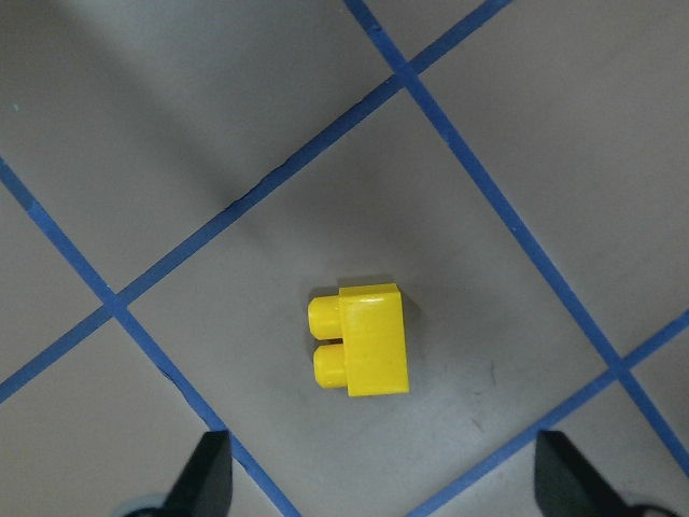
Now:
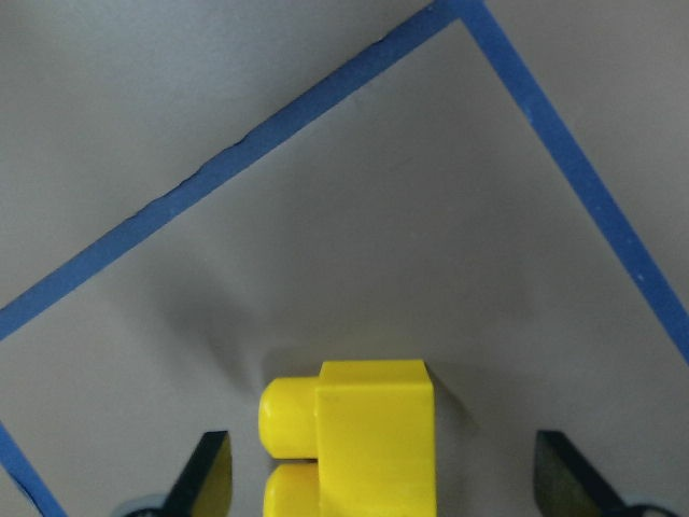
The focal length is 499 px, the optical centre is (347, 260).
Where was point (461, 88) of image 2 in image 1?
[408, 127]
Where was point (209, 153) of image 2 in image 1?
[265, 172]
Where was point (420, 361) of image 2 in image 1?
[393, 284]
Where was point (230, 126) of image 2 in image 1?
[277, 156]
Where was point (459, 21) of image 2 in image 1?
[404, 88]
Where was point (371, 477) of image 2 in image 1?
[371, 343]
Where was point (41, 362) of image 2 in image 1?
[173, 300]
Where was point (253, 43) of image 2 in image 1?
[287, 107]
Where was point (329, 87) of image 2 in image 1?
[333, 130]
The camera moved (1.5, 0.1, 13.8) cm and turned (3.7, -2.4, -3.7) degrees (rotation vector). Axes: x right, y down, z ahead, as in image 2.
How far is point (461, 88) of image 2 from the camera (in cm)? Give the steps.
Match in image 1: (408, 127)
Lens distortion: small
Corrected for the turn = (408, 127) rotated by (-3.7, 2.4, 3.7) degrees = (436, 165)
Parallax in y = 165 - 88 = 77 px
Pixels from centre = 165 - 260 = -95 px
Depth = (focal length × move down - pixels from centre × move ahead) / parallax = (499 × 0.1 - (-95) × 13.8) / 77 = (49.9 - (-1311)) / 77 = 1360.9 / 77 = 17.7 cm
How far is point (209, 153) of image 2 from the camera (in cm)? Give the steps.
Match in image 1: (265, 172)
Lens distortion: small
Corrected for the turn = (265, 172) rotated by (-3.7, 2.4, 3.7) degrees = (292, 201)
Parallax in x = 292 - 209 = 83 px
Pixels from centre = 292 - 347 = -55 px
Depth = (focal length × move right - pixels from centre × move ahead) / parallax = (499 × 1.5 - (-55) × 13.8) / 83 = (748.5 - (-759)) / 83 = 1507.5 / 83 = 18.2 cm
